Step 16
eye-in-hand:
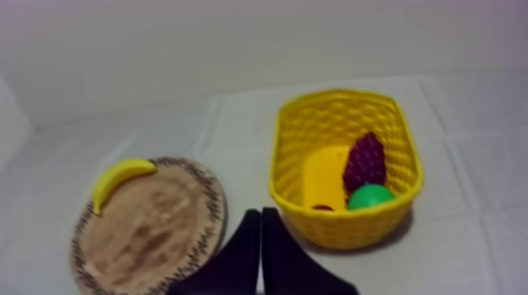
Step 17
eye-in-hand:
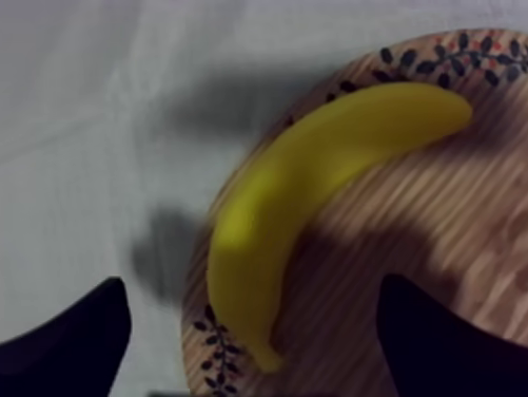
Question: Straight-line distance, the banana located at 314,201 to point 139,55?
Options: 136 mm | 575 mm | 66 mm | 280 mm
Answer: 136 mm

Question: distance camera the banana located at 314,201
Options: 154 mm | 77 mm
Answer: 154 mm

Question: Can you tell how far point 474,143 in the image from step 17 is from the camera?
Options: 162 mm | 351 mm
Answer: 162 mm

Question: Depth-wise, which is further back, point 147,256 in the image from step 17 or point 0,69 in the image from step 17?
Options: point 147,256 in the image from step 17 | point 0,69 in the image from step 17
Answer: point 0,69 in the image from step 17

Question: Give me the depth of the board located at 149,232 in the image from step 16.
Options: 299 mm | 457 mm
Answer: 457 mm

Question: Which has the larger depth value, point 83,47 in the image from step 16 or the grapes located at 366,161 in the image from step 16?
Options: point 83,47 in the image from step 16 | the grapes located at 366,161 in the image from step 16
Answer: point 83,47 in the image from step 16

